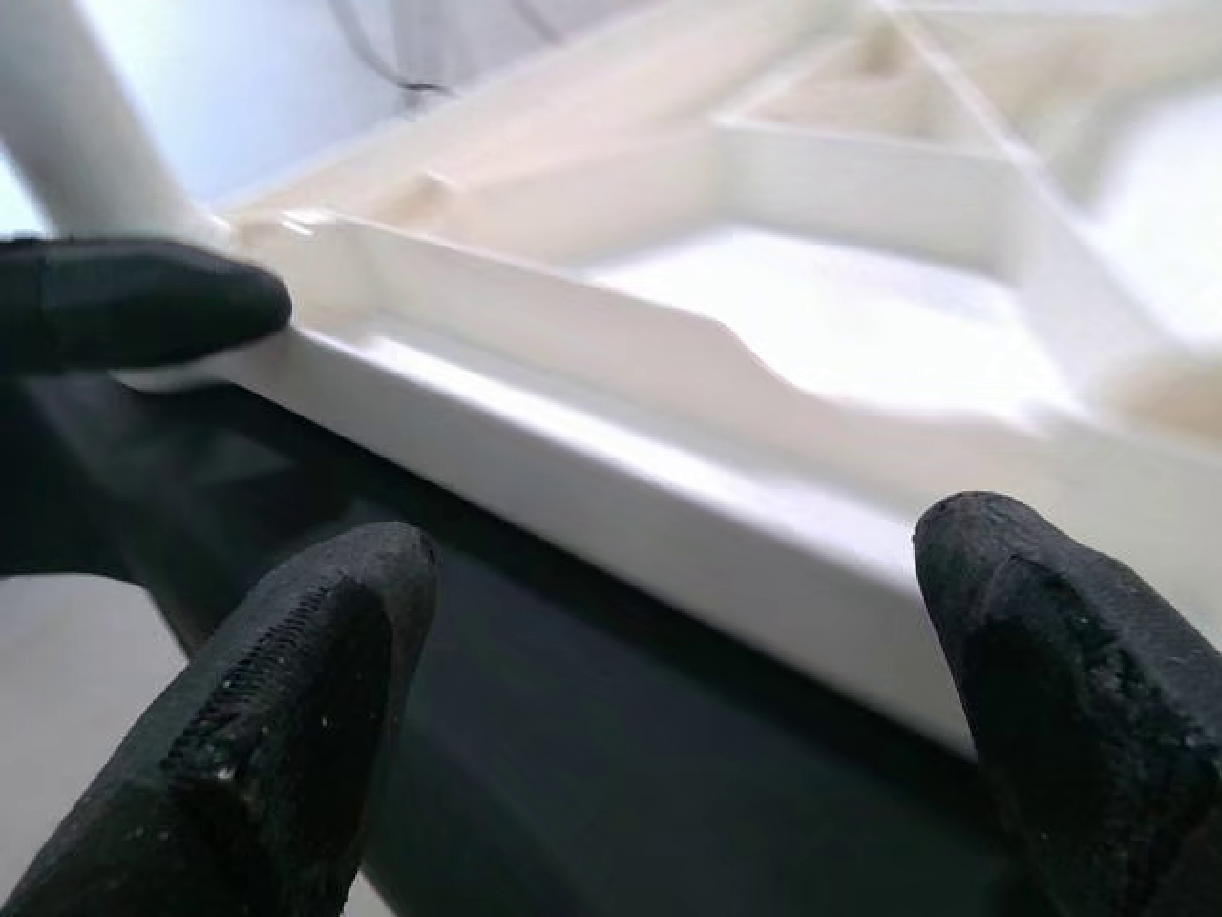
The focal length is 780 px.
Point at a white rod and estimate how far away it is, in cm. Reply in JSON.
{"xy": [86, 157], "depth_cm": 23.3}
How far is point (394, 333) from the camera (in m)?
0.226
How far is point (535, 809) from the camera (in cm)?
15.3
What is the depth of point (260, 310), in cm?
20.3
